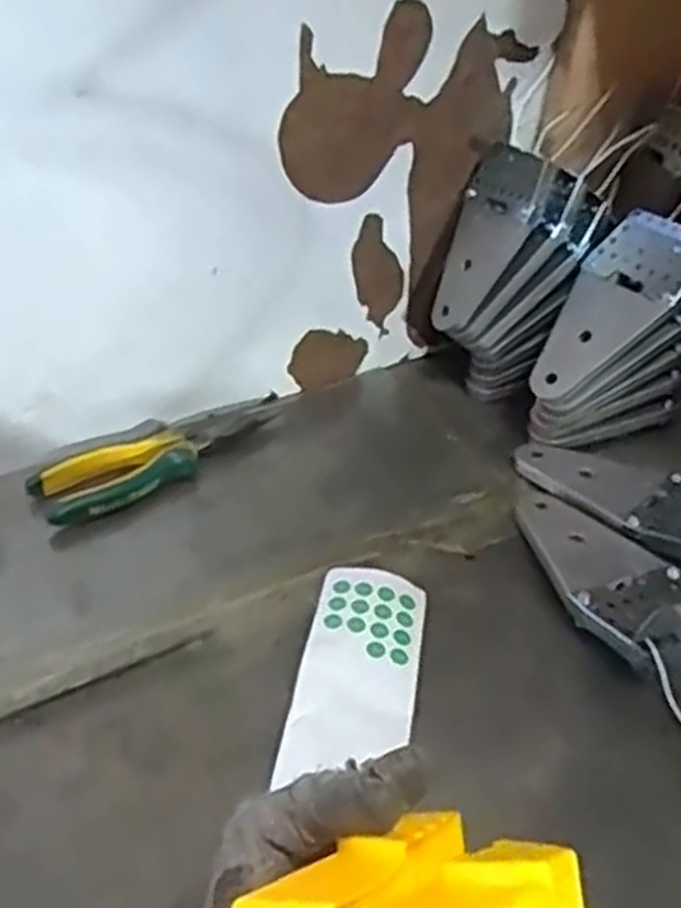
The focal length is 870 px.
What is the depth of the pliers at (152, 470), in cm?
59.7
